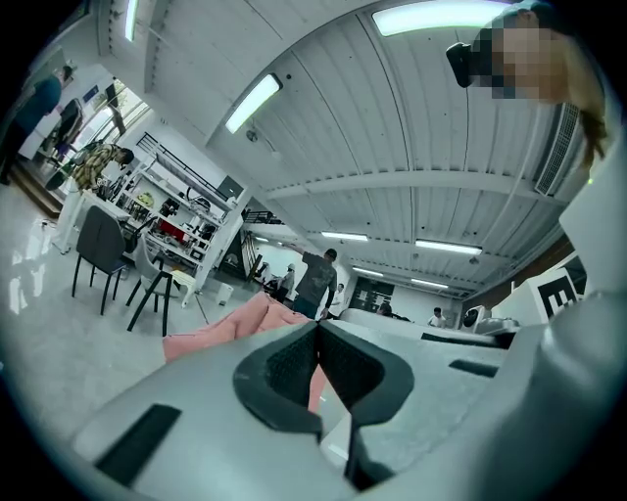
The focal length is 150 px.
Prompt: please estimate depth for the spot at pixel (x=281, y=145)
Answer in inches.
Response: Roughly 85.2 inches from the viewpoint.

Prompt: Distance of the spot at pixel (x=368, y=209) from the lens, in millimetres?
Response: Maybe 2895 millimetres.

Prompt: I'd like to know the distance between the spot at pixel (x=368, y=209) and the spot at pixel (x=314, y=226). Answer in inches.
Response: They're about 81.6 inches apart.

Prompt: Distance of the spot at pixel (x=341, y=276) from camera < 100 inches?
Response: no

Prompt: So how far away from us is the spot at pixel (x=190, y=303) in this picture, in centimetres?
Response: Roughly 188.9 centimetres.

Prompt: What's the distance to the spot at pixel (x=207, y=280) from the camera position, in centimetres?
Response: About 312.5 centimetres.

